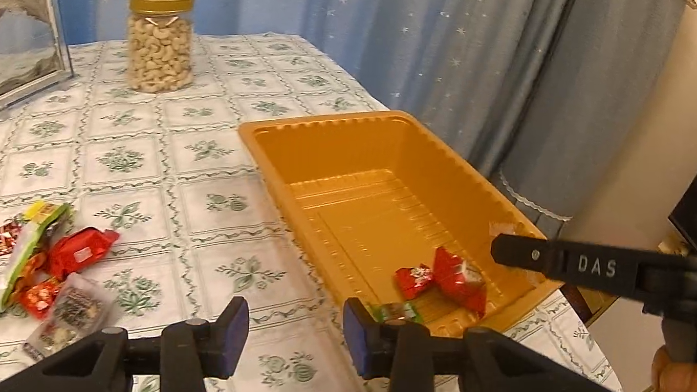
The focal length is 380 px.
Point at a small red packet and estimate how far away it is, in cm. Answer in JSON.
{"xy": [414, 280], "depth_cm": 30.0}
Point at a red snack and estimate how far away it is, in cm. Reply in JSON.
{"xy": [459, 280], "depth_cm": 27.6}
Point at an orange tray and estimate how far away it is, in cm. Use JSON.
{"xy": [368, 190], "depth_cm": 40.7}
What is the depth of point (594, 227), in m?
1.218
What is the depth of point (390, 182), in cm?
42.7
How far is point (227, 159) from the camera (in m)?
0.405
